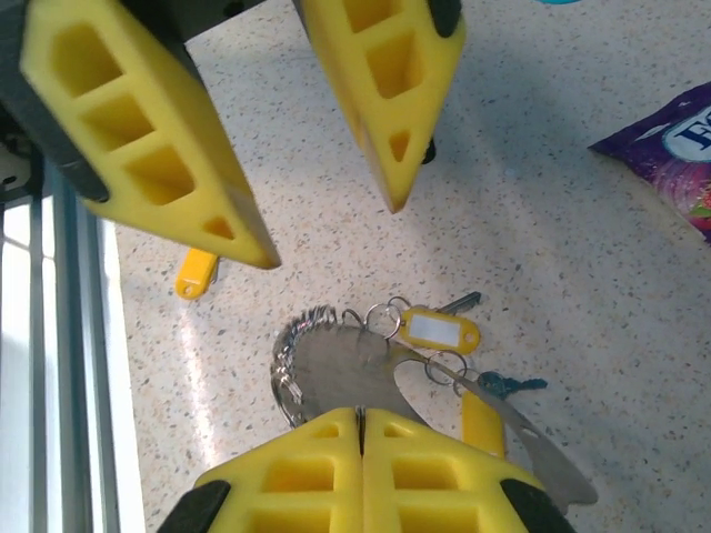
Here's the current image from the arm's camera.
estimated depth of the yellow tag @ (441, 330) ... 26.2 centimetres
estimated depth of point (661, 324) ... 25.2 centimetres
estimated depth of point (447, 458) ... 7.0 centimetres
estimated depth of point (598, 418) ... 23.6 centimetres
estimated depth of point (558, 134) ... 31.0 centimetres
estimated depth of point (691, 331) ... 24.9 centimetres
